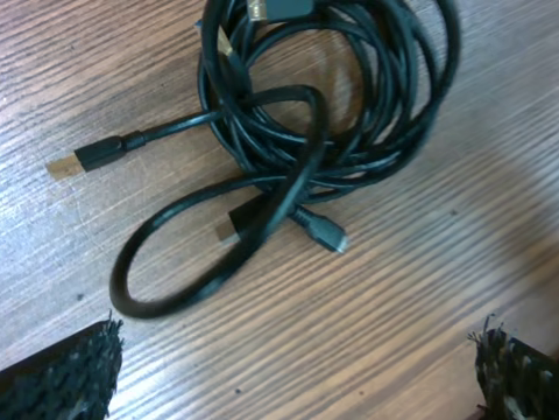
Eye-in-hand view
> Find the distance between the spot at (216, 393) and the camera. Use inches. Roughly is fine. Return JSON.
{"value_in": 10}
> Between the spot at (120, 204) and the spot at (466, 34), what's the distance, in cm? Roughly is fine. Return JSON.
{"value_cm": 22}
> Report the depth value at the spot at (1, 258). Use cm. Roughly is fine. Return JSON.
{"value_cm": 19}
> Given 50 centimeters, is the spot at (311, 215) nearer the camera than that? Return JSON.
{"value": true}
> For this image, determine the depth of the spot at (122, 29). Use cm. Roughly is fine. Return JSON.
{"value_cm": 18}
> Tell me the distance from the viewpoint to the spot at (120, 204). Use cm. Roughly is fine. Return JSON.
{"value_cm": 20}
